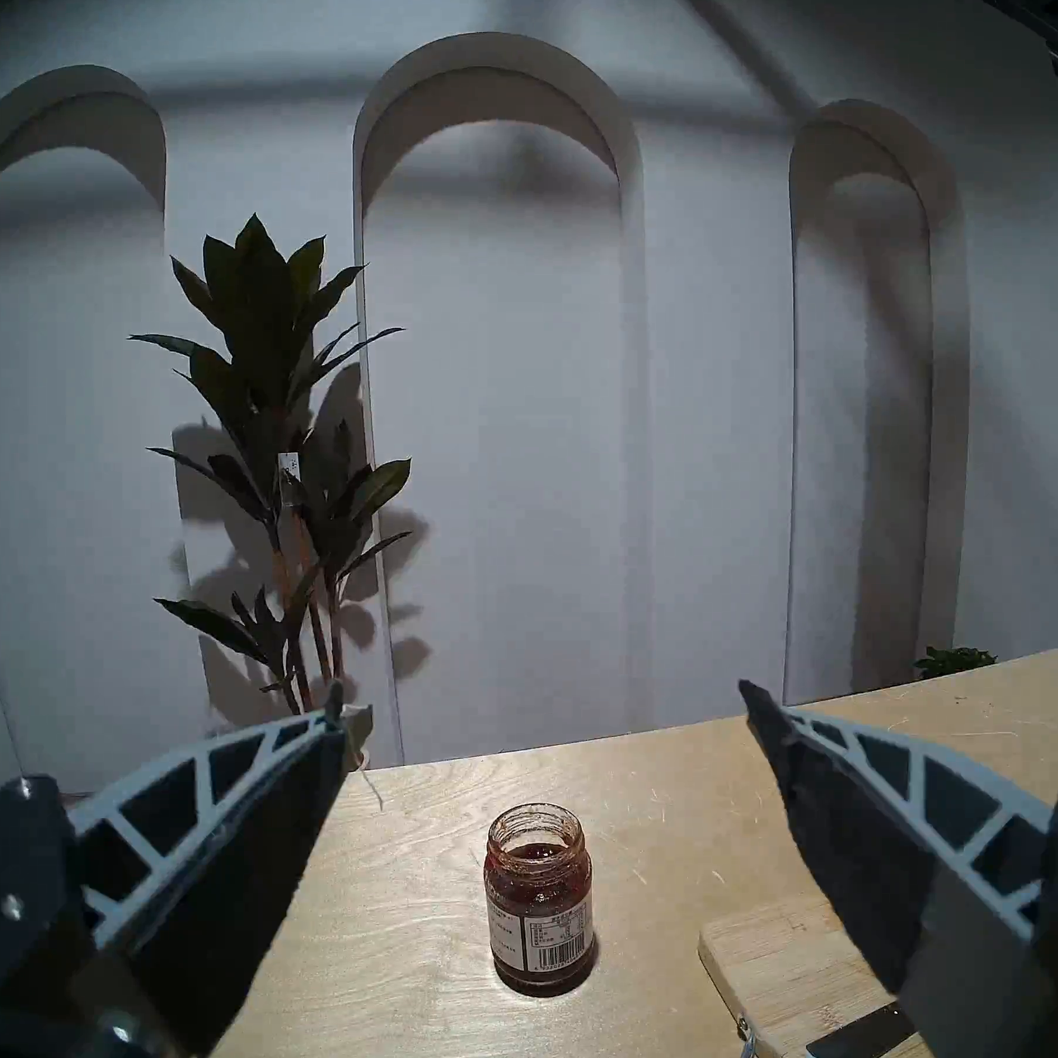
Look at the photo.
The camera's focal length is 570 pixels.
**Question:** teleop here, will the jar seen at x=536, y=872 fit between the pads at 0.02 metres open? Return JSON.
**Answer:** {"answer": false}

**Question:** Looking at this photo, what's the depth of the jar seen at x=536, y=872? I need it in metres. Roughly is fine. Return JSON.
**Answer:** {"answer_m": 0.27}

